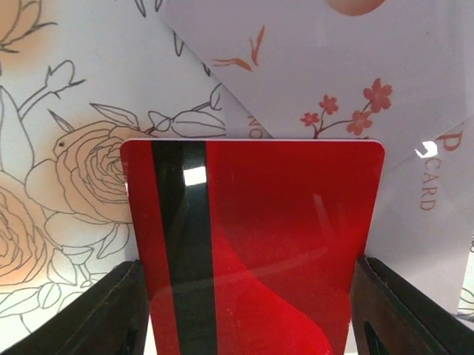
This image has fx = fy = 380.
Question: If the robot collected items in top-down order as shown in the photo, which of the pale VIP card at (x=365, y=33) or the red card at (x=251, y=209) would be collected later?
Answer: the red card

Question: To have a horizontal scan of the image reach the pale VIP card at (x=365, y=33) only after the red card at (x=251, y=209), should it begin at the left or right edge?
Answer: left

